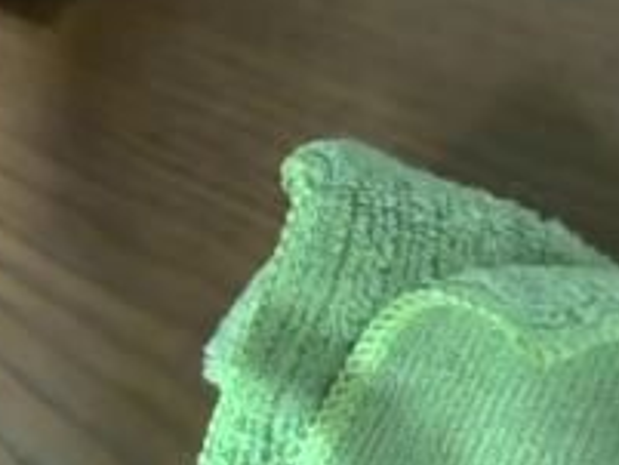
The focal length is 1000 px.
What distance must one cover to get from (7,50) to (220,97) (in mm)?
68

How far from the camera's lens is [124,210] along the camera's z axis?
0.24 metres

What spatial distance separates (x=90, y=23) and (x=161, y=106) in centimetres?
3.6

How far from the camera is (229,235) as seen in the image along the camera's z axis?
0.775 ft

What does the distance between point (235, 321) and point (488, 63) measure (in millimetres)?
98

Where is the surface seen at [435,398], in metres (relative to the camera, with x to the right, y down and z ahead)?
(0.019, 0.026, 0.163)

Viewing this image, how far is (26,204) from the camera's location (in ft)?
0.83

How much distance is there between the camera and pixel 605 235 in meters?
0.22

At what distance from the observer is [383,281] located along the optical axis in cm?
16.8

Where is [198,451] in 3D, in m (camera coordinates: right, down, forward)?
(-0.025, 0.048, 0.220)

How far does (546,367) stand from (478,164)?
0.250ft

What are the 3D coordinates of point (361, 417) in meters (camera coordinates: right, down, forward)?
(0.007, 0.029, 0.163)

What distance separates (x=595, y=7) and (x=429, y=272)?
0.10m

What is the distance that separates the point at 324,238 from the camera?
168 millimetres

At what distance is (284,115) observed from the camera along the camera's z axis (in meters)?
0.24

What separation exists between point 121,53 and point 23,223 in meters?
0.05

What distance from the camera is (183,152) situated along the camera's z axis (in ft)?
0.81

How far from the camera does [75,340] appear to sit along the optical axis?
0.776 ft
